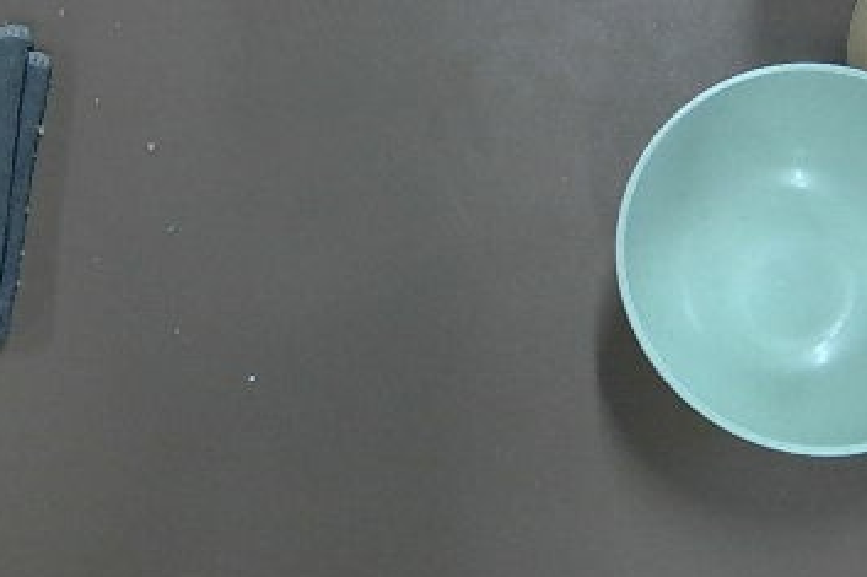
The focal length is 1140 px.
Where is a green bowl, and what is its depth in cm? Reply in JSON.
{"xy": [821, 259], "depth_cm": 42.5}
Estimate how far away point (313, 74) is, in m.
0.46
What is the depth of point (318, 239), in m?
0.44
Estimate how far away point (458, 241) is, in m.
0.44
